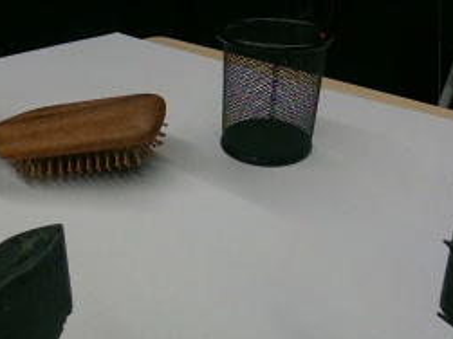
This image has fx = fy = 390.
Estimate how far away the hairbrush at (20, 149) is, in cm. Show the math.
Actual size ≈ 4.6 cm
Endpoints: (16, 115), (24, 174)
Size in pixels = √((24 − 16)² + (174 − 115)²) = 60 px
Distance from the camera = focal length × actual size / size in pixels = 390 × 4.6 / 60 = 29.9 cm
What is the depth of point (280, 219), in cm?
27.4
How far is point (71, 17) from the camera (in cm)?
136.9
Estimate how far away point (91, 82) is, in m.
0.486
